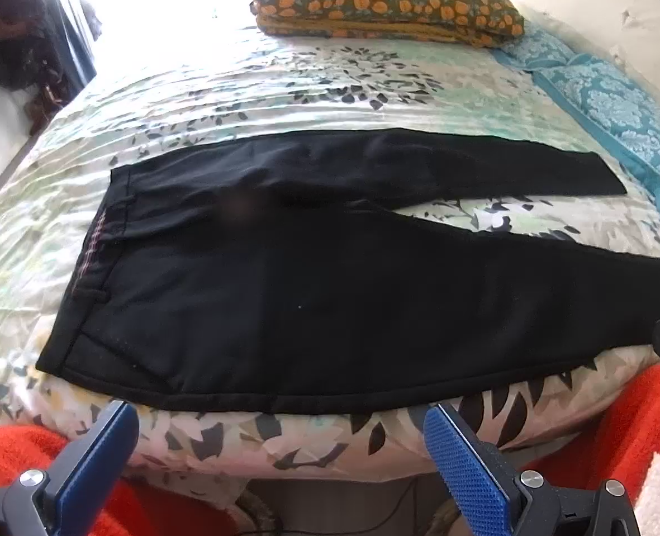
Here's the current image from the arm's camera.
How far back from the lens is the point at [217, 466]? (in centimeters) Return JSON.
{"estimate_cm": 23.2}
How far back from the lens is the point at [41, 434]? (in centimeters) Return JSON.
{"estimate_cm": 20.0}
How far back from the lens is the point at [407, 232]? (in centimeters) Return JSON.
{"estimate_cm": 35.9}
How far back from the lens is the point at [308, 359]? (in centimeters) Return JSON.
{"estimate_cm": 26.9}
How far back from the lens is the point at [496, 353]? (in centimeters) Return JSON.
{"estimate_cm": 27.7}
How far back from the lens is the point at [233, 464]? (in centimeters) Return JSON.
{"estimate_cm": 23.2}
